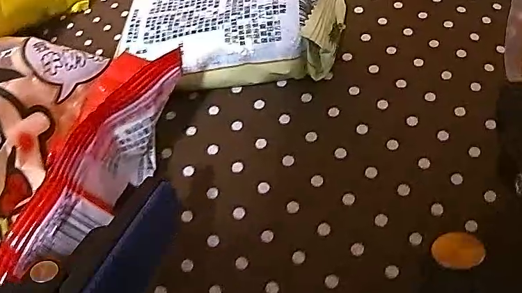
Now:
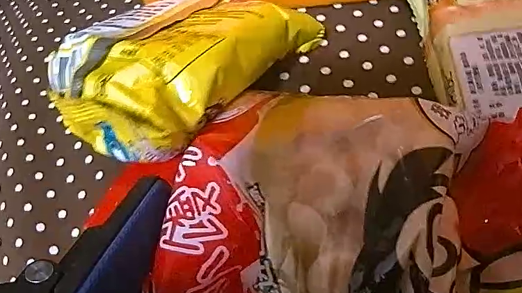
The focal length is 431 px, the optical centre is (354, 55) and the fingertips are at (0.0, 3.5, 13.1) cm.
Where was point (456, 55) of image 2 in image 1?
[133, 11]
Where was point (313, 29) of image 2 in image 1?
out of view
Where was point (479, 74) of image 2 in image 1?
[138, 26]
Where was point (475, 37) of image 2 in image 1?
out of view
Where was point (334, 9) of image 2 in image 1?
out of view
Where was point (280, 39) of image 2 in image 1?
out of view
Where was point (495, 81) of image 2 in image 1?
[147, 31]
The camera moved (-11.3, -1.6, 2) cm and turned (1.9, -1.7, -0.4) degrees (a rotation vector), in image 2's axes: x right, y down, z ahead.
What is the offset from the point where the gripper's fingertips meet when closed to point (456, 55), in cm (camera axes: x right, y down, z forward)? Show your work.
Match in image 1: (133, 11)
Lens distortion: too large to triangulate
Estimated depth: about 12.9 cm
Right of the camera = (x - centre x) * depth / focal length = (456 - 354) * 12.9 / 431 = 3.1 cm
Down from the camera = (y - centre y) * depth / focal length = (55 - 55) * 12.9 / 431 = 0.0 cm
From the fingertips = (right, down, depth) - fingertips = (3.1, 0.0, 12.9) - (0.0, 3.5, 13.1) = (3.1, -3.5, -0.2) cm
Would closing now pinch that exact spot? no
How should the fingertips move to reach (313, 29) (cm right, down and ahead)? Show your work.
Match in image 1: out of view, so can't triangulate
Estimated depth: about 15.3 cm
Right of the camera = (x - centre x) * depth / focal length = (313 - 354) * 15.3 / 431 = -1.5 cm
Down from the camera = (y - centre y) * depth / focal length = (29 - 55) * 15.3 / 431 = -0.9 cm
From the fingertips = (right, down, depth) - fingertips = (-1.5, -0.9, 15.3) - (0.0, 3.5, 13.1) = (-1.5, -4.4, 2.2) cm
Would closing now pinch that exact spot? no
